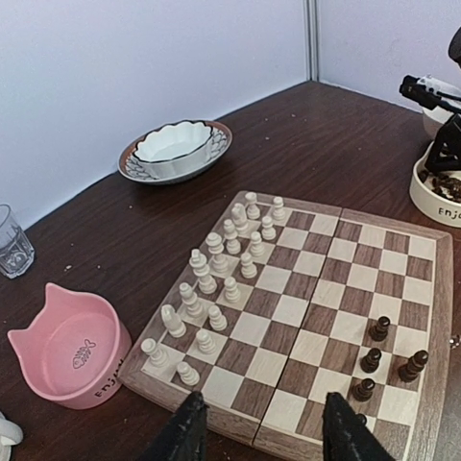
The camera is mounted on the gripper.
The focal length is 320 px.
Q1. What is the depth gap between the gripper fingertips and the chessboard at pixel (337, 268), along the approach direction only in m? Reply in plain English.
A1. In the pointing direction, the distance still to close between the jaws and the chessboard is 0.228 meters.

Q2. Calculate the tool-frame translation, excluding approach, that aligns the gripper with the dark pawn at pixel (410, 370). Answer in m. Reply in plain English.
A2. To line the gripper up with the dark pawn at pixel (410, 370) in its own frame, it should move 0.116 meters to the right and 0.101 meters down.

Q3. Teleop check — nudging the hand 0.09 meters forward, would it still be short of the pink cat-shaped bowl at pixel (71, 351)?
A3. Yep.

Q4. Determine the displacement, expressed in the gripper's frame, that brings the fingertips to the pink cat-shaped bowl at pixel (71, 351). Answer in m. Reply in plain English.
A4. In the tool frame, the offset from the fingertips to the pink cat-shaped bowl at pixel (71, 351) is 0.214 meters to the left, 0.150 meters down and 0.159 meters forward.

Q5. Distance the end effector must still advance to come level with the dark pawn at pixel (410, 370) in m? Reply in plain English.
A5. In the pointing direction, the distance still to close between the jaws and the dark pawn at pixel (410, 370) is 0.102 meters.

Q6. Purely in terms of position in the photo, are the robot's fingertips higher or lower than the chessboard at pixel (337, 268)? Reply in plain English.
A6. The robot's fingertips are lower in the photo.

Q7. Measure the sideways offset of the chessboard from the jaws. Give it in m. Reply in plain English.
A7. With respect to the gripper tips, the lateral displacement of the chessboard is 0.075 meters to the right.

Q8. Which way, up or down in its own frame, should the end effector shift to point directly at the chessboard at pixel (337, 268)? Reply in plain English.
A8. In the tool frame, the vertical direction toward the chessboard at pixel (337, 268) is down.

